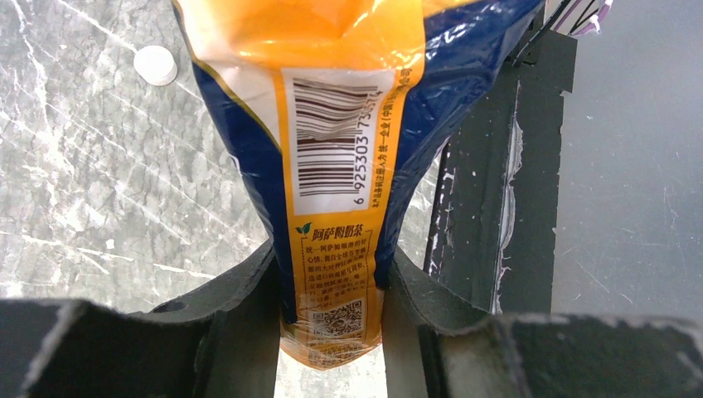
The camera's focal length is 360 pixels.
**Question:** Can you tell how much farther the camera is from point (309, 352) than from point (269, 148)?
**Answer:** about 58 mm

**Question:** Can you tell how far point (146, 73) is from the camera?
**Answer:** about 305 mm

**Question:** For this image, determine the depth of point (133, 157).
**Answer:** about 296 mm

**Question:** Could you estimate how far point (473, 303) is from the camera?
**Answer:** about 311 mm

